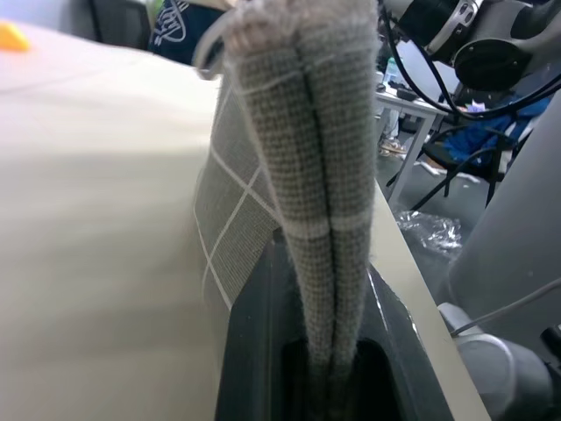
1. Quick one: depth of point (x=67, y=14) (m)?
Looks like 0.984 m.
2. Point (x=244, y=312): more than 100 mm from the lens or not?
No.
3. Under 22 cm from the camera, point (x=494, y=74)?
No.
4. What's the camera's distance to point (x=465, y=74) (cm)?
About 31.3 cm from the camera.
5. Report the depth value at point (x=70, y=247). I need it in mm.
177 mm or so.
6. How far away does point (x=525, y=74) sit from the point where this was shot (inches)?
Close to 11.5 in.
